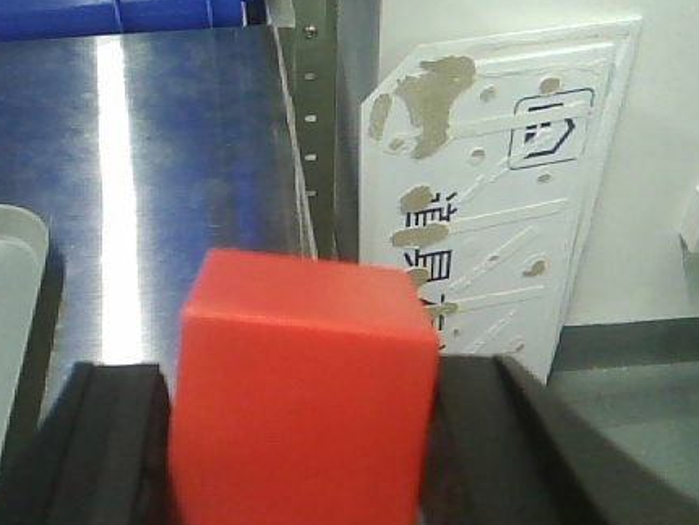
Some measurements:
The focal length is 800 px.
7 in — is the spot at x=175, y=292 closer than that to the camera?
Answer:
No
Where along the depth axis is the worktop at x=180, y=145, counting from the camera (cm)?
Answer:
45.8 cm.
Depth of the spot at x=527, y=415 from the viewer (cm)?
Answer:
I'd say 9.8 cm.
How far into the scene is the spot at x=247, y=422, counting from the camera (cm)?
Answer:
10.0 cm or so.
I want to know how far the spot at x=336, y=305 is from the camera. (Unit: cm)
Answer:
The spot at x=336, y=305 sits about 10.5 cm away.
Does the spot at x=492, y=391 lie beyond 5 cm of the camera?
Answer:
Yes
